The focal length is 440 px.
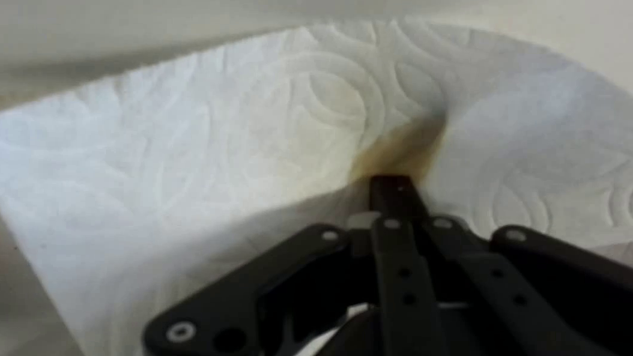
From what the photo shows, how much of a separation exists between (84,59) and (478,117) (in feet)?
0.386

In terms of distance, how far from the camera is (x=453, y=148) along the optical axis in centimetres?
14.8

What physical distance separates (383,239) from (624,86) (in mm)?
101

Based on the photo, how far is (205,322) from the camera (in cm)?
8.8

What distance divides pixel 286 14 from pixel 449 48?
0.157 ft

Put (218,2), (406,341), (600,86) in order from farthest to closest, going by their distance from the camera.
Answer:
1. (600,86)
2. (218,2)
3. (406,341)

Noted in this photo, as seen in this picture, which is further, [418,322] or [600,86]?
[600,86]

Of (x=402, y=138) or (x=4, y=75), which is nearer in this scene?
(x=4, y=75)

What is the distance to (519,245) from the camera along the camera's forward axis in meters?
0.117

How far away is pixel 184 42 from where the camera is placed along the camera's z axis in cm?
11.8

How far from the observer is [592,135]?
0.471 ft

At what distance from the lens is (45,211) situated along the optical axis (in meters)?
0.136

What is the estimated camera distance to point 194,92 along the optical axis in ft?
0.409

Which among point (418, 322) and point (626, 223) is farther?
point (626, 223)

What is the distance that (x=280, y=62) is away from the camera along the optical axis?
0.124 meters

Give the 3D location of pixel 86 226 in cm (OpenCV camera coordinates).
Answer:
(-7.4, 1.6, 14.1)

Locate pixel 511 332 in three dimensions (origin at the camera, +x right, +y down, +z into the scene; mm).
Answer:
(35, 28, 80)

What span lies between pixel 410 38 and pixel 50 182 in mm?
115

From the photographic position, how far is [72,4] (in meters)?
0.107

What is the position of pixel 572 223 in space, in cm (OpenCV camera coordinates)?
(9.2, 1.6, 16.2)

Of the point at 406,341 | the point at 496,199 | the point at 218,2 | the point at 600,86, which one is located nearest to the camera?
the point at 406,341

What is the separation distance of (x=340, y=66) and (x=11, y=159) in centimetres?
10.0

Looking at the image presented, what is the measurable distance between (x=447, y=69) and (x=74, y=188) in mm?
118
